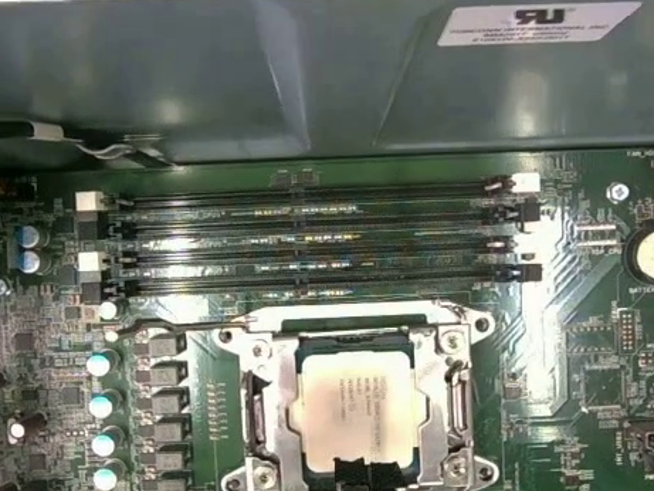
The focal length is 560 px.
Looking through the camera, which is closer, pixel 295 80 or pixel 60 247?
pixel 295 80

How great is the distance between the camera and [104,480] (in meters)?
0.198

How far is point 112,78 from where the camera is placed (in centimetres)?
12.5

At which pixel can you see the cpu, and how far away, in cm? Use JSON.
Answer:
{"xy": [363, 400], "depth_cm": 19.9}

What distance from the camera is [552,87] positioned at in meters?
0.133

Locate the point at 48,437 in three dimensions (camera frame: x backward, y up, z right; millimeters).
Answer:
(-207, -72, -104)

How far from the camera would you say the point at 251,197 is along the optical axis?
207mm

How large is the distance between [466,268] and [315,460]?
88mm

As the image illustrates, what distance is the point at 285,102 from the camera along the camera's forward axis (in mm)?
143

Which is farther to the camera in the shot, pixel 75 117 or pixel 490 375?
pixel 490 375

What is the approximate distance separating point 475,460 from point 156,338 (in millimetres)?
126

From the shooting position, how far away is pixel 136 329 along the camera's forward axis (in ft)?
0.682

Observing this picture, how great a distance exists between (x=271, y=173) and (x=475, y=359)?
4.03 inches

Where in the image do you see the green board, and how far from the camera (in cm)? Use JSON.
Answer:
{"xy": [590, 395], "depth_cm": 20.7}

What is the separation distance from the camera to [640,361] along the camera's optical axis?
207 millimetres

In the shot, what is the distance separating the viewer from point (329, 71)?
0.120m

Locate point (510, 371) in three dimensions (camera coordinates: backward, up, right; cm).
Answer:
(-20.7, -4.7, 6.9)

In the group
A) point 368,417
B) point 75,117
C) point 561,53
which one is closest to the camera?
point 561,53

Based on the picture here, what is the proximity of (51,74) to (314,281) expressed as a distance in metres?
0.113
